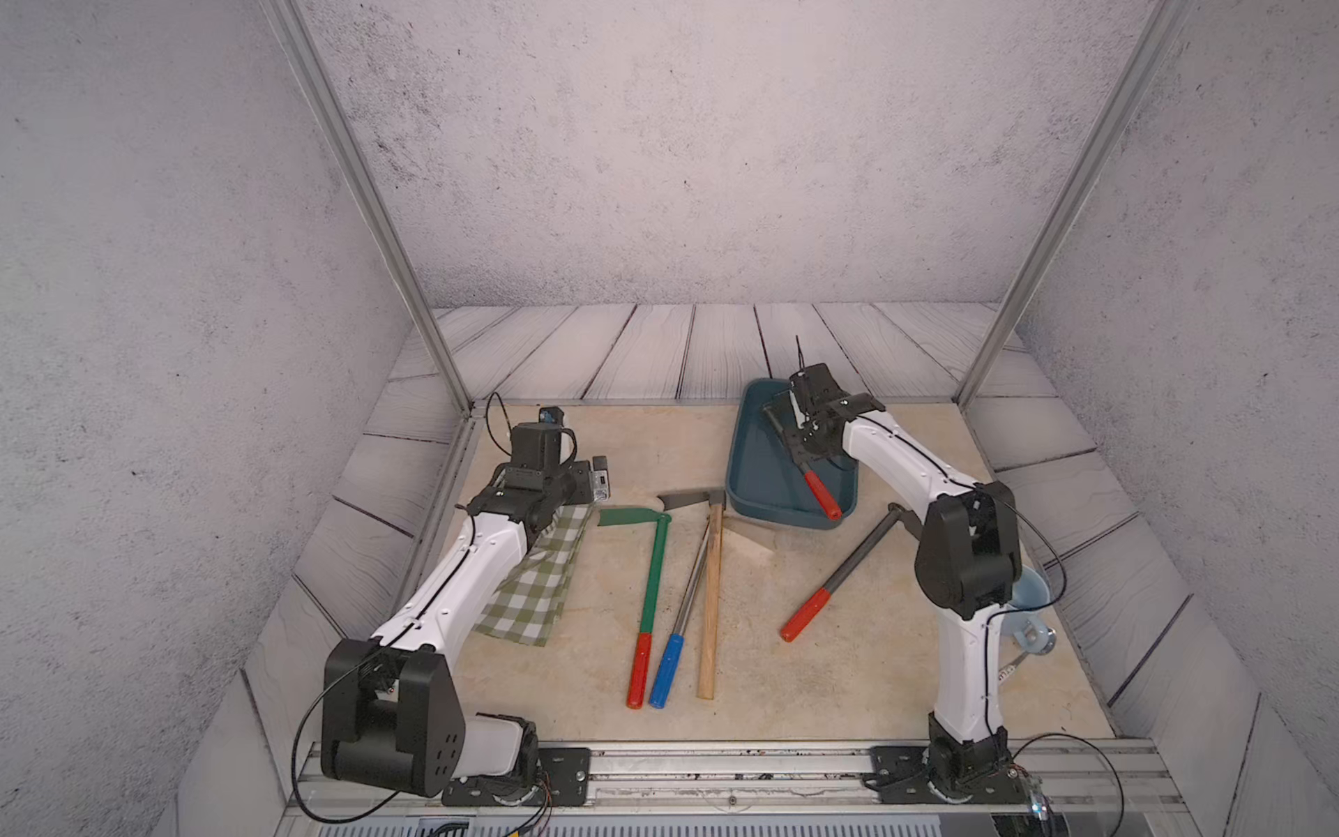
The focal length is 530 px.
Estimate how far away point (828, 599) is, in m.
0.911
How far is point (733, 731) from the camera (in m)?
0.792
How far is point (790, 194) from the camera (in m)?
0.915
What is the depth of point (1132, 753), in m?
0.777
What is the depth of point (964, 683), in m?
0.610
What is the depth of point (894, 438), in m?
0.656
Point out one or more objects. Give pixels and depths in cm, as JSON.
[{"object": "wooden handled hoe", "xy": [678, 496], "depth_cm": 103.9}, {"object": "green hoe with red grip", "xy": [641, 660], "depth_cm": 83.6}, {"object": "aluminium front rail", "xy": [1068, 780], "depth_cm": 75.9}, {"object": "steel hoe with blue grip", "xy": [669, 655], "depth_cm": 85.1}, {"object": "green white checkered cloth", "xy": [529, 608], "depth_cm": 90.7}]
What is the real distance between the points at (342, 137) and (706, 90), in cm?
56.6
